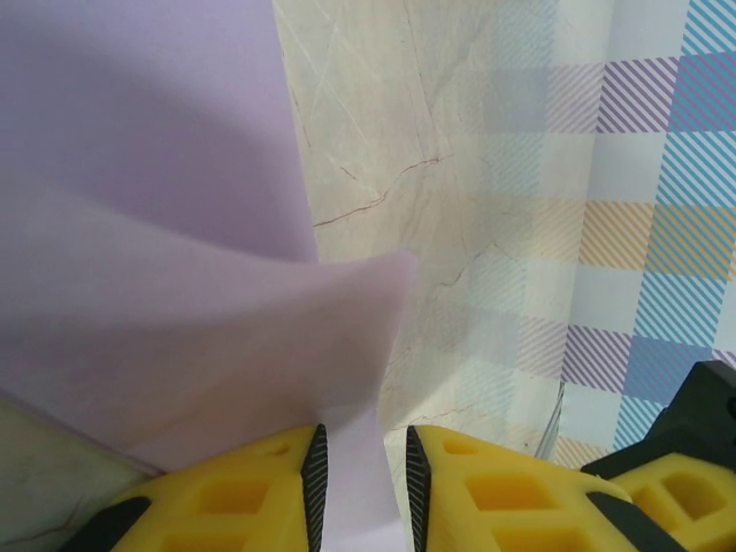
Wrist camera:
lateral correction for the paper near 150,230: left
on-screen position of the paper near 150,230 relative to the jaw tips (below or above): above
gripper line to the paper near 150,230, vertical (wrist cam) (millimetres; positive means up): 50
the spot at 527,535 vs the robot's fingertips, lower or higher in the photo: lower
